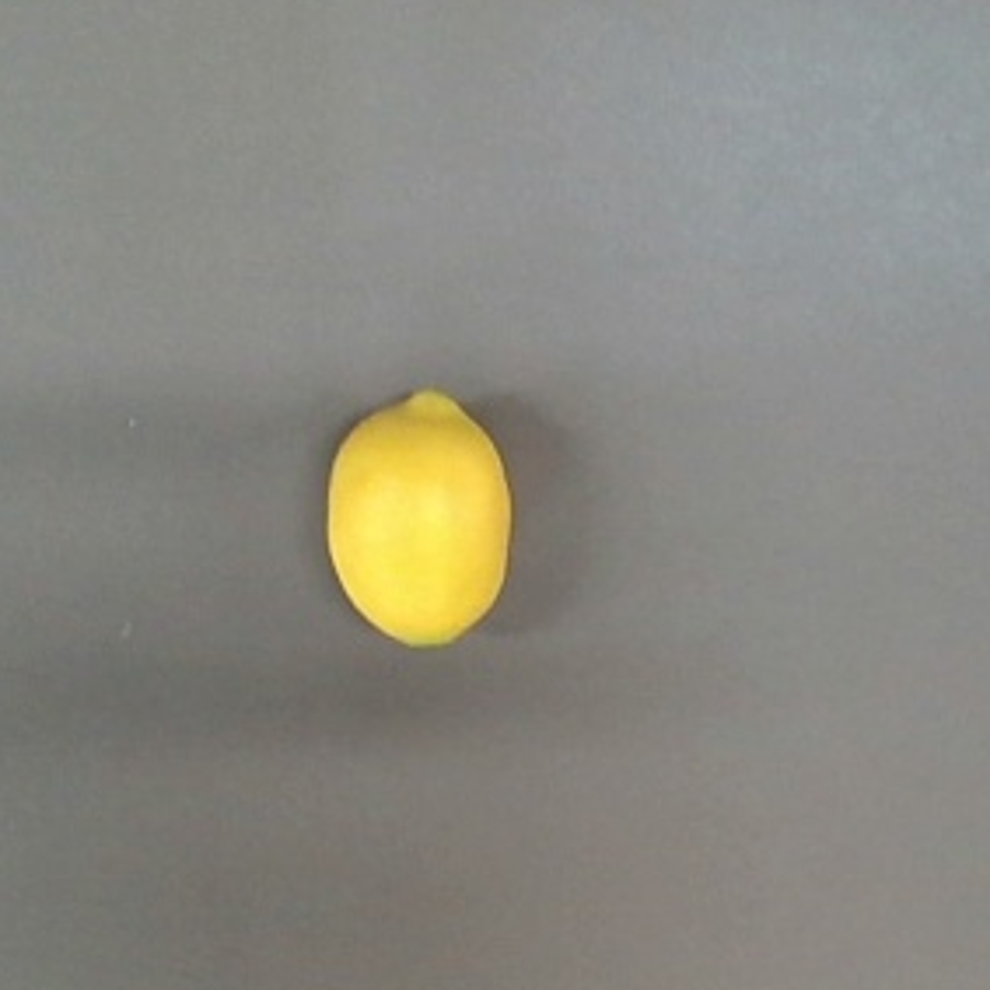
To grasp the lemon, what opening width is needed? Measure in meters.
Approx. 0.063 m.
What's the span of the lemon along its longest direction? Measure in meters.
Approx. 0.090 m.
